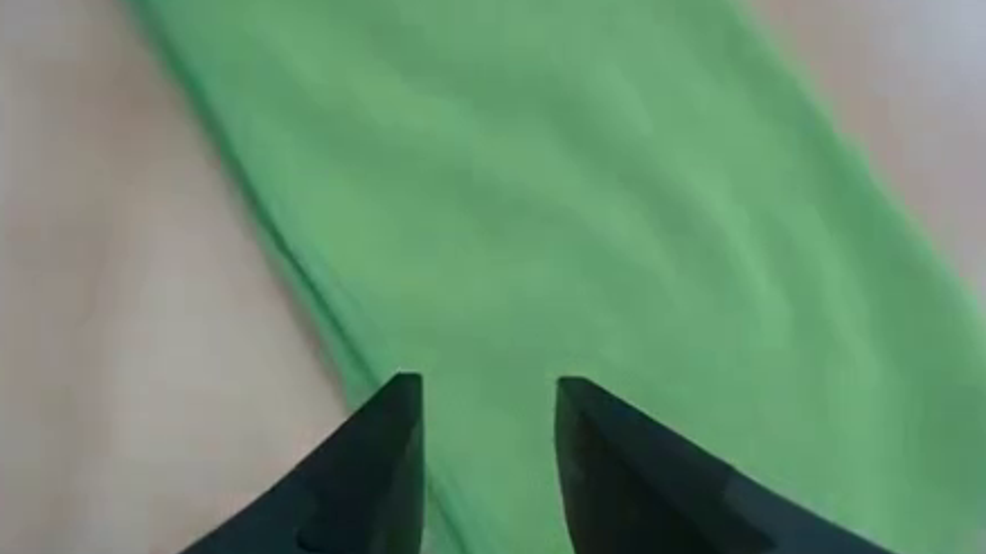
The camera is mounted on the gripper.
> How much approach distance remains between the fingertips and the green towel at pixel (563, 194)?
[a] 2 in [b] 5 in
[b]
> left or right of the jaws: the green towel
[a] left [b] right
[b]
